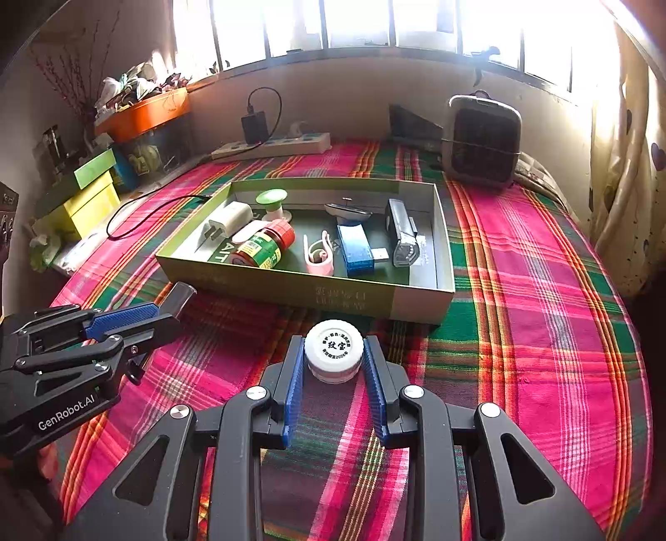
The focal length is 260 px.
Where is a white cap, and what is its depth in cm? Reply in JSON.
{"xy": [334, 344], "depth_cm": 11.2}
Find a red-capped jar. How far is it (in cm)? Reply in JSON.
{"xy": [264, 249], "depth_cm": 19.3}
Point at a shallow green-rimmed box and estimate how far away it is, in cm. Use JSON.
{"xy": [419, 291], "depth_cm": 14.6}
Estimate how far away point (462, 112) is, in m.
0.258
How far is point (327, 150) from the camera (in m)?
0.454
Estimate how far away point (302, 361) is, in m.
0.108
